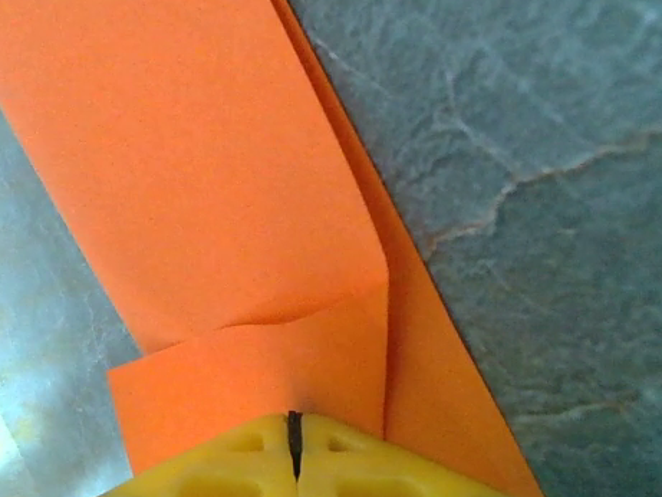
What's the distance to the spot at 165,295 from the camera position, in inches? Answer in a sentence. The range from the camera to the spot at 165,295 is 4.4 inches.
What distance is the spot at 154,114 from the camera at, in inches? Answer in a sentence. Relative to the camera, the spot at 154,114 sits at a depth of 3.4 inches.
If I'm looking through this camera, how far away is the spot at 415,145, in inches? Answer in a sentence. Relative to the camera, the spot at 415,145 sits at a depth of 2.2 inches.
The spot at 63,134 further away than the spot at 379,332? yes
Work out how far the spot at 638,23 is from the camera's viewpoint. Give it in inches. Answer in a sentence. The depth of the spot at 638,23 is 1.5 inches.
